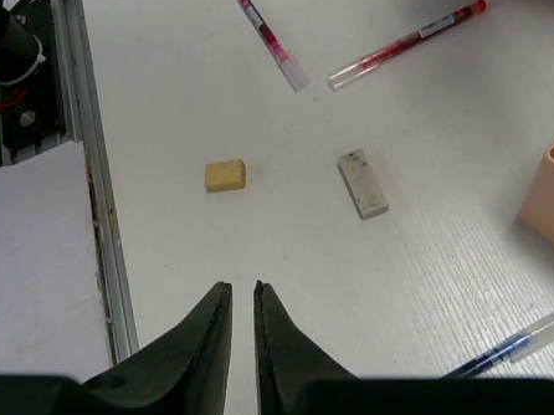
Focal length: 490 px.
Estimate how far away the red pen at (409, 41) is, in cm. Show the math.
Real size: about 14.5 cm
Opposite edges: (328, 85), (485, 1)
Size in pixels = sqrt((485 - 328)^2 + (85 - 1)^2) = 178 px
Depth = focal length * real size / size in pixels = 490 * 14.5 / 178 = 39.9 cm
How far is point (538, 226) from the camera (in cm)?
32.4
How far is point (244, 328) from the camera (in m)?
0.368
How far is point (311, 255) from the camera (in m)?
0.373
